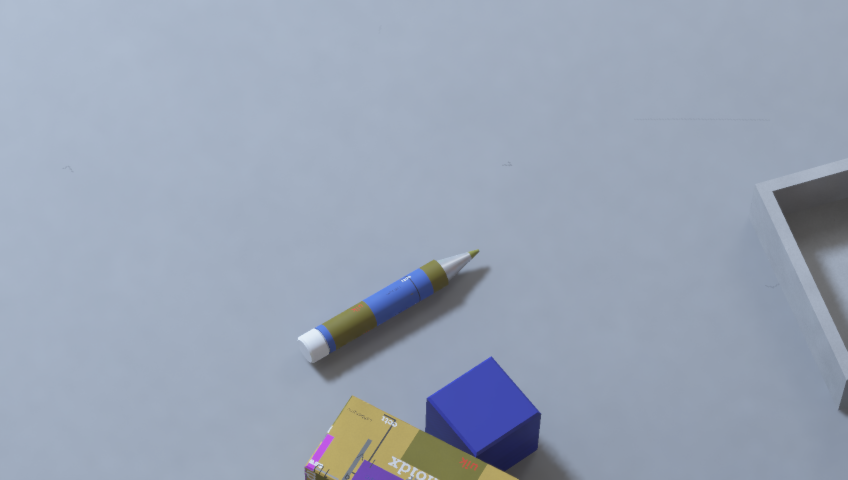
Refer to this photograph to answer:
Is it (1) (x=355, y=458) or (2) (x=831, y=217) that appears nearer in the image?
(1) (x=355, y=458)

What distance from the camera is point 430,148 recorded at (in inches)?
62.95

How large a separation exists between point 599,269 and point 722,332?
7.1cm

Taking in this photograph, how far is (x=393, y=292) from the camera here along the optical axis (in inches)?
60.44

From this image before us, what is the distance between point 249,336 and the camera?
5.045ft

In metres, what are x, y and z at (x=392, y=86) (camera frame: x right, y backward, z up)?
(-0.017, -1.619, 0.081)

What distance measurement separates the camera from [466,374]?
1.483 m

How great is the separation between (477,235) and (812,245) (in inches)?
6.76

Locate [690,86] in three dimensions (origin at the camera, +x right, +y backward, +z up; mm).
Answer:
(141, -1623, 81)

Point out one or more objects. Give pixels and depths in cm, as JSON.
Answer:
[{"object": "cube", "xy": [485, 416], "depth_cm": 147.1}]

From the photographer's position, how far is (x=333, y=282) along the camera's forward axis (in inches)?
61.22

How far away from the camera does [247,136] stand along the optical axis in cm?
160.1

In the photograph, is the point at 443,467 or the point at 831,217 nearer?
the point at 443,467

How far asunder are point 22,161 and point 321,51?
170 mm

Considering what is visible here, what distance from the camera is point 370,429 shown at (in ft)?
4.808

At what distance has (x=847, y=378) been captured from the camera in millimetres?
1495

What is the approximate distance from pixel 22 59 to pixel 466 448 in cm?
34.3
